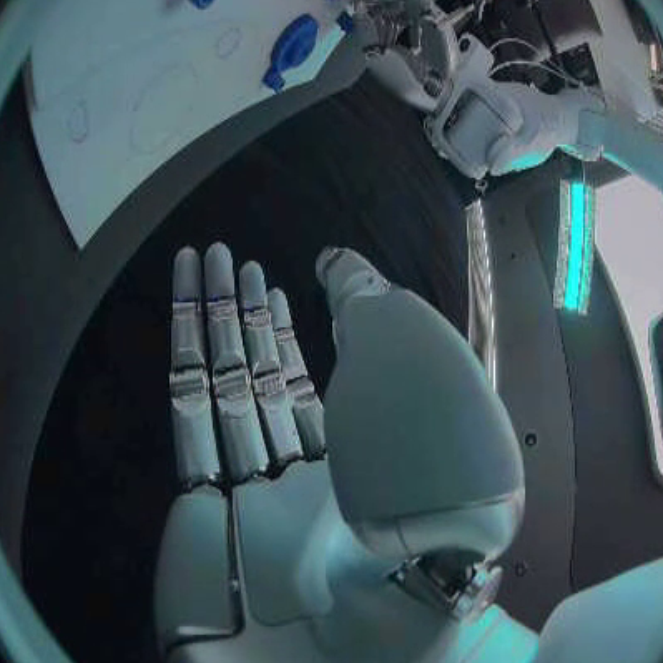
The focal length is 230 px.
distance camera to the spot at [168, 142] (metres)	0.136
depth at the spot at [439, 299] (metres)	0.962
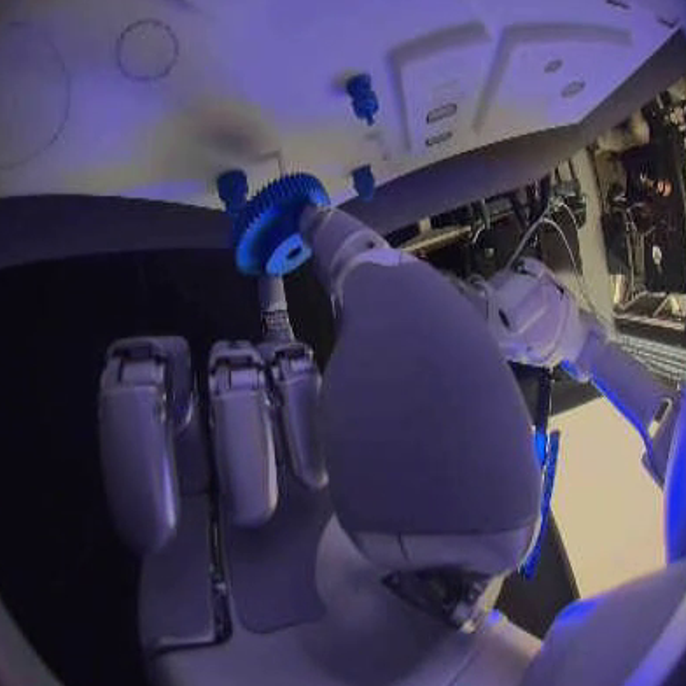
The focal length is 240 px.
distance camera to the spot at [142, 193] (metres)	0.103
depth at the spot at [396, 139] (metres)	0.161
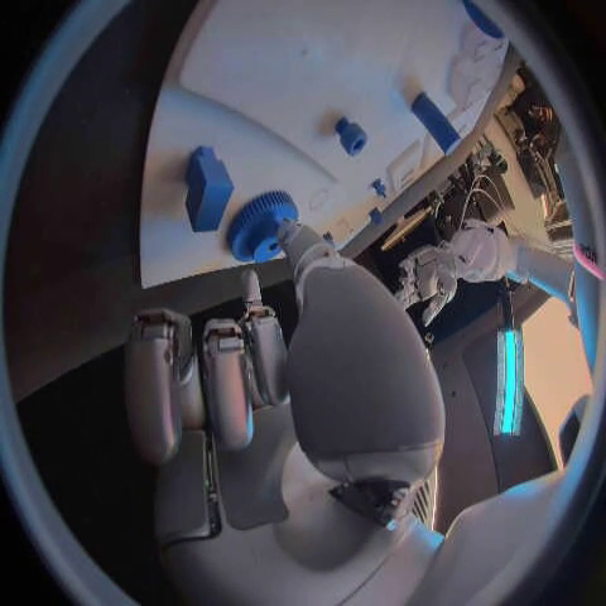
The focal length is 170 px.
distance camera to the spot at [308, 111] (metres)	0.063
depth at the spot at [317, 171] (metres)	0.117
